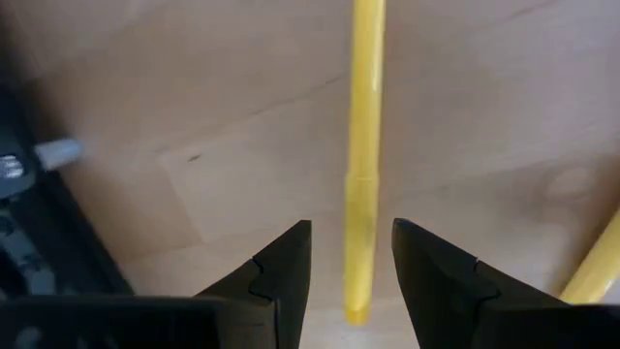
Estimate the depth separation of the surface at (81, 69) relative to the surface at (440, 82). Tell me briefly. Roughly 0.8 inches farther from the camera.
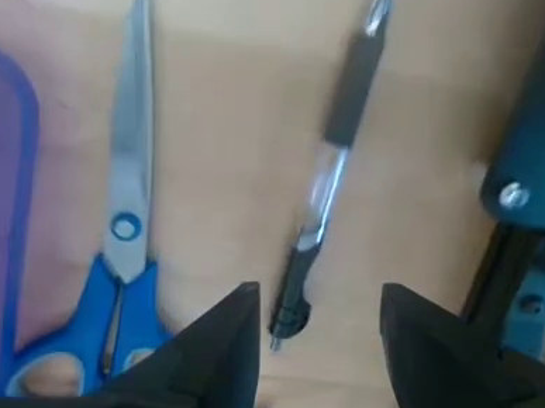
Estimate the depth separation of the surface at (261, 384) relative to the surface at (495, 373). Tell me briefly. Roughly 5.6 inches farther from the camera.
